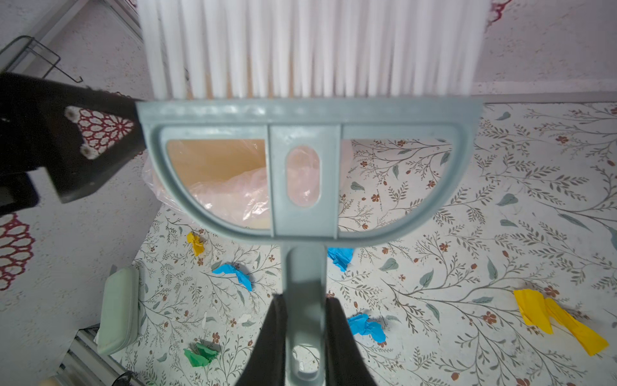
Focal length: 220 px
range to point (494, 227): 0.363 m.
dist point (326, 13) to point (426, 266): 0.410 m.
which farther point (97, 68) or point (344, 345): Point (97, 68).
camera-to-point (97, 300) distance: 0.602 m.
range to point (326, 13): 0.063 m.
